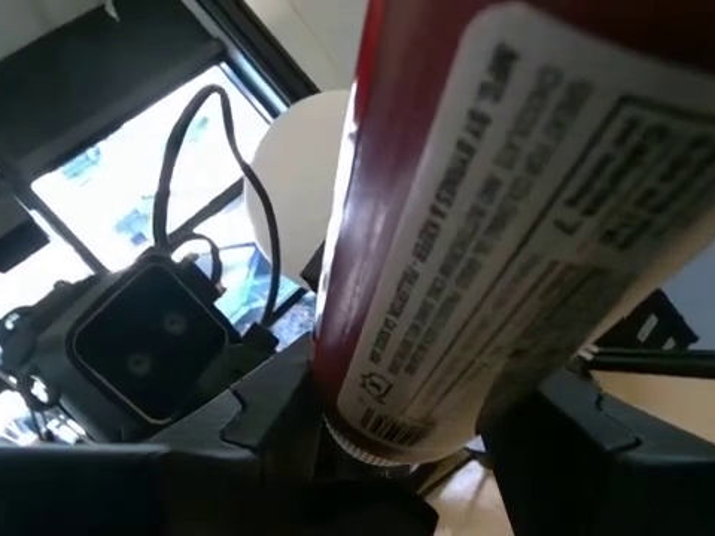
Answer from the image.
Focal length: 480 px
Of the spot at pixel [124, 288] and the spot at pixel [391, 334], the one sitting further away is the spot at pixel [124, 288].
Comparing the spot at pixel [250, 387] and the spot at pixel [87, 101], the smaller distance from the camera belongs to the spot at pixel [250, 387].
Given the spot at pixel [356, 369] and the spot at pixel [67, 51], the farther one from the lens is the spot at pixel [67, 51].
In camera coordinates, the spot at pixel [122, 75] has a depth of 256.4 cm.
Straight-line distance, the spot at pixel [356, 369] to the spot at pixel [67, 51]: 312.1 cm.
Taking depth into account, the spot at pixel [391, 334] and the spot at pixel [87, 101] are 297.0 cm apart.
